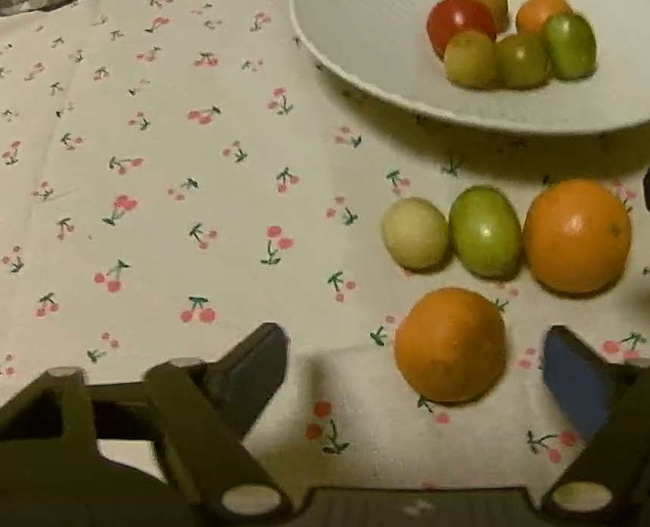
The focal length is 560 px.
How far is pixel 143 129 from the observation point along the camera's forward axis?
270mm

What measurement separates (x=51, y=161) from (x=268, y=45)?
13.3cm

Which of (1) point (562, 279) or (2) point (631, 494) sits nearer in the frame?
(2) point (631, 494)

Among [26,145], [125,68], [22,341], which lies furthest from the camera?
[125,68]

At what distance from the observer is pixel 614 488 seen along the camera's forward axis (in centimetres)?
6.1

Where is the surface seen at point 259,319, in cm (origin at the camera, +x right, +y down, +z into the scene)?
(-2.4, 2.1, 20.5)

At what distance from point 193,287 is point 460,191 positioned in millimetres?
115

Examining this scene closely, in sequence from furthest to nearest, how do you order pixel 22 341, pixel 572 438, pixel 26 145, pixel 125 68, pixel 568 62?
pixel 125 68, pixel 26 145, pixel 568 62, pixel 22 341, pixel 572 438

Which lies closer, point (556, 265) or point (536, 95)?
point (556, 265)

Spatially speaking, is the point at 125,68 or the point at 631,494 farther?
the point at 125,68

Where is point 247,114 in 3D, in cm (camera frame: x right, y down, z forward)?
(-3.9, -7.1, 26.6)

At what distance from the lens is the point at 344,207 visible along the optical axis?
0.744ft

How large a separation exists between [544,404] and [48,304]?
0.634ft

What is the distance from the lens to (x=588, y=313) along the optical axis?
0.628 feet

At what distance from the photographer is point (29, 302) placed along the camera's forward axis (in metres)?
0.215

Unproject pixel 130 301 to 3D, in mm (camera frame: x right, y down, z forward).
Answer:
(-77, 16, 213)

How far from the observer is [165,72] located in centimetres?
29.4

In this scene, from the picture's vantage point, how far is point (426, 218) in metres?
0.200

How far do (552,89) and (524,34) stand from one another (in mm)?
31

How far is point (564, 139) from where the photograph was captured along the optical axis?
0.788 feet

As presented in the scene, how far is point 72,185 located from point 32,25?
187 mm

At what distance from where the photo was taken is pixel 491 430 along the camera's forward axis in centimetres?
17.2

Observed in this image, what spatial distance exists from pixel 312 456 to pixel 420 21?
0.770 ft
